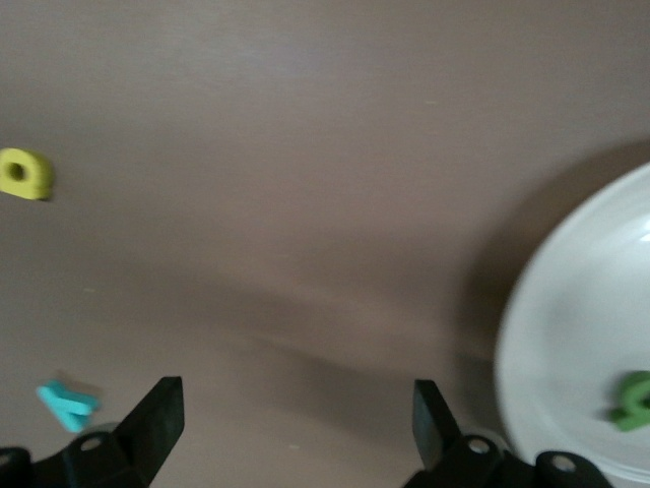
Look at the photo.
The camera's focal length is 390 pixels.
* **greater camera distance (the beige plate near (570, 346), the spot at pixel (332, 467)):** spot at pixel (332, 467)
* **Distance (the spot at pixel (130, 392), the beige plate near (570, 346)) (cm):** 24.9
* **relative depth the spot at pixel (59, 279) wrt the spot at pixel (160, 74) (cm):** 3.0
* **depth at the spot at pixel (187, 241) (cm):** 21.3
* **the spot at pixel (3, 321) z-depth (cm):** 23.6
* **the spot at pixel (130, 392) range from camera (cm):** 23.7
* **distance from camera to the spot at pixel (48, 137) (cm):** 20.9
